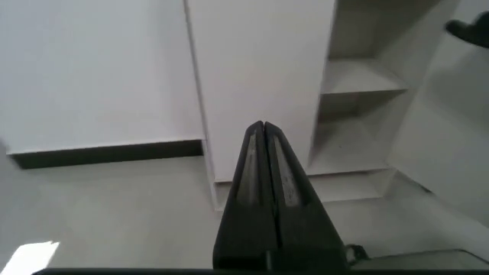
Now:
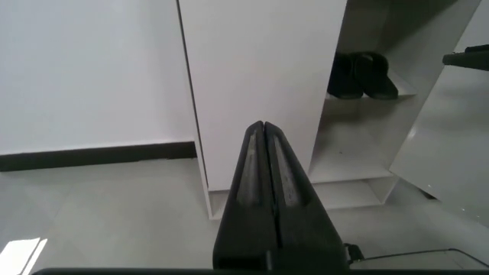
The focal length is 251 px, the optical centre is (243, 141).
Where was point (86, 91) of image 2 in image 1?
[100, 93]
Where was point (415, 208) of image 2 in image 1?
[412, 199]
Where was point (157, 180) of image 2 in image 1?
[165, 176]
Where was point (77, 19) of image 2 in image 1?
[92, 26]
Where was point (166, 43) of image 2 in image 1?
[174, 46]
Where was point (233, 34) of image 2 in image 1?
[235, 37]
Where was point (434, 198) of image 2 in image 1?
[431, 192]
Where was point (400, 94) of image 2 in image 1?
[394, 89]
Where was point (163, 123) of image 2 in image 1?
[171, 122]
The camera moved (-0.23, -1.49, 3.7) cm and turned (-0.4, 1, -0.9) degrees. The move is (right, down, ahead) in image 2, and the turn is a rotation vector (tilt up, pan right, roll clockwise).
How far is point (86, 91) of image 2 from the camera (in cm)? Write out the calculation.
Match in image 1: (100, 93)
Lens distortion: small
Without the rotation = (100, 93) rotated by (0.4, -1, 0.9) degrees = (95, 88)
Parallax in x = 95 - 86 = 9 px, too small to triangulate
Depth ≈ 61.4 cm
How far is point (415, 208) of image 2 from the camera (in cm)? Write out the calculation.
Match in image 1: (412, 199)
Lens distortion: small
Without the rotation = (412, 199) rotated by (0.4, -1, 0.9) degrees = (405, 199)
Parallax in x = 405 - 415 = -10 px
Pixels from centre = 405 - 243 = 162 px
Depth = (focal length × move right - pixels from centre × move ahead) / parallax = (251 × (-0.23) - 162 × 3.7) / (-10) = (-57.73 - 599.4) / (-10) = -657.13 / (-10) = 65.7 cm
